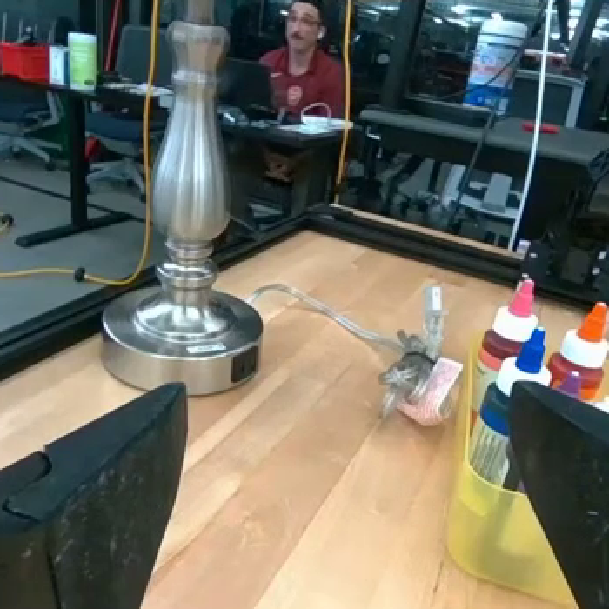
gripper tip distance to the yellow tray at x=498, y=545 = 20.6 cm
